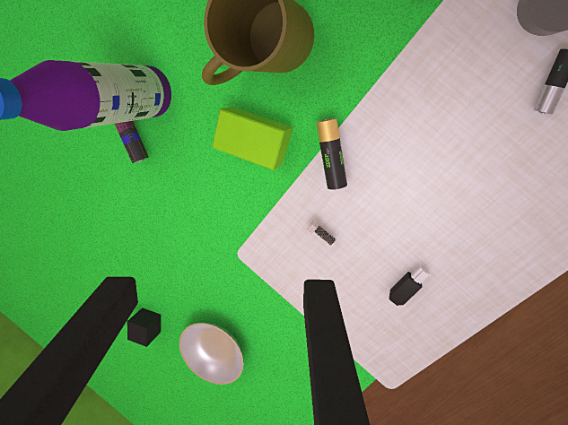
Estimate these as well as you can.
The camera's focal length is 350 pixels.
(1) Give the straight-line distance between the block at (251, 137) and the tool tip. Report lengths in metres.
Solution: ~0.246 m
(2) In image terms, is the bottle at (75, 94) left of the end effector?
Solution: yes
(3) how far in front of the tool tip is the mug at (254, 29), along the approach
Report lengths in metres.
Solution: ~0.276 m
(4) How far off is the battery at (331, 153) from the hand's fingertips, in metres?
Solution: ~0.241 m
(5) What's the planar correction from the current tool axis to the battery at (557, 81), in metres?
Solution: right: 0.245 m, up: 0.071 m
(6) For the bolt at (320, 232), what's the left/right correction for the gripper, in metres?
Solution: right: 0.065 m
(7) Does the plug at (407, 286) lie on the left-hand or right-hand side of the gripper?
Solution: right
